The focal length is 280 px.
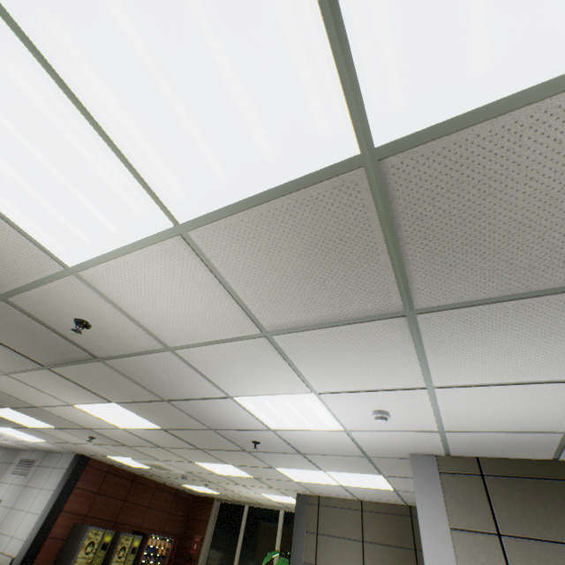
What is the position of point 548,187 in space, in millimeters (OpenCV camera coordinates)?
(1025, -365, 1088)

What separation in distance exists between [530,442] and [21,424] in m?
8.81

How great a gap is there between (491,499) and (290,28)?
4.32 m

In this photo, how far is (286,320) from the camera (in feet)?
6.43

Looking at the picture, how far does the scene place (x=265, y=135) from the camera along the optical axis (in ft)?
3.64

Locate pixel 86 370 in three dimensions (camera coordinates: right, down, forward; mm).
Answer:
(-2223, 998, 3211)

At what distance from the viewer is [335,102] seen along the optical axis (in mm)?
997

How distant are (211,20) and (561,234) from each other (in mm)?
1585

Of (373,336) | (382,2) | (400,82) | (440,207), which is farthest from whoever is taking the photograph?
(373,336)

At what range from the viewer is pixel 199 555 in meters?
9.30

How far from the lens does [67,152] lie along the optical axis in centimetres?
129

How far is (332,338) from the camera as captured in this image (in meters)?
2.03

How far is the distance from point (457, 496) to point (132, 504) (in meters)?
9.69

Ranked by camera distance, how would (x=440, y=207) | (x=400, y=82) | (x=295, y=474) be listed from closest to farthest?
(x=400, y=82) → (x=440, y=207) → (x=295, y=474)

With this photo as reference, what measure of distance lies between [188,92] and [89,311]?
6.42 feet

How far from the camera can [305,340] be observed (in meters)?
2.09

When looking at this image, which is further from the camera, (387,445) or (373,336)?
(387,445)

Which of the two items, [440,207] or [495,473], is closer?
[440,207]

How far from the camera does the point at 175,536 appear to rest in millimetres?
9727

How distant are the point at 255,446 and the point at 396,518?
13.2ft

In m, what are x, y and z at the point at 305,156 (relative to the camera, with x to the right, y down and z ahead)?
(0.09, -0.51, 1.14)

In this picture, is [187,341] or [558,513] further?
[558,513]

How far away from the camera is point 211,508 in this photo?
401 inches
